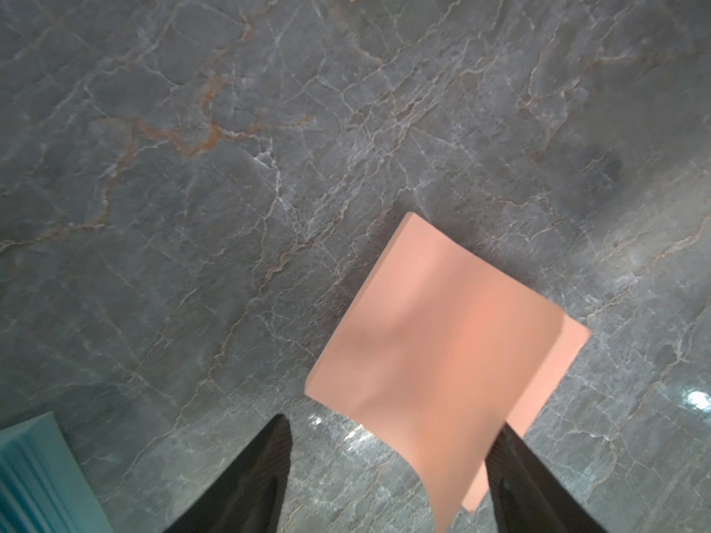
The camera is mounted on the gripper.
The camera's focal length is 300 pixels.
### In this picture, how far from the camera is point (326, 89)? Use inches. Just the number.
4.4

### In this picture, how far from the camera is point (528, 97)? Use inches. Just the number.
4.5

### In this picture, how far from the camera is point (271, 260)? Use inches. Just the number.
4.7

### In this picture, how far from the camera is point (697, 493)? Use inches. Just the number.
5.5

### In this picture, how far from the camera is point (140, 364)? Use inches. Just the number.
4.8

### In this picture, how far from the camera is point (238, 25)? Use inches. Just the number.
4.3

